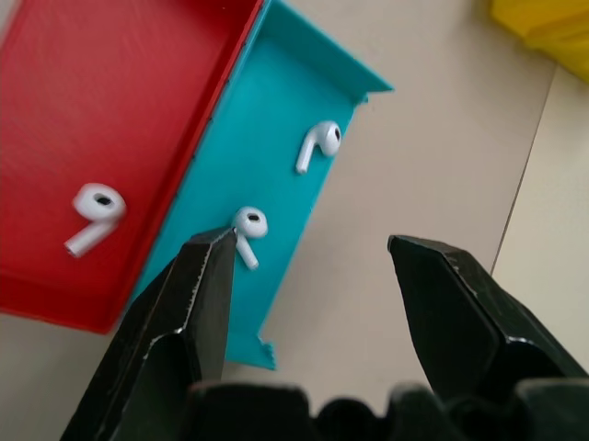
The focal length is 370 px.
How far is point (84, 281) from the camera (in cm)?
14.4
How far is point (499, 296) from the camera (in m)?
0.067
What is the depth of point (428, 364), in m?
0.083
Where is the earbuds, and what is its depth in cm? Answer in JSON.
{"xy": [329, 138], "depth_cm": 17.0}
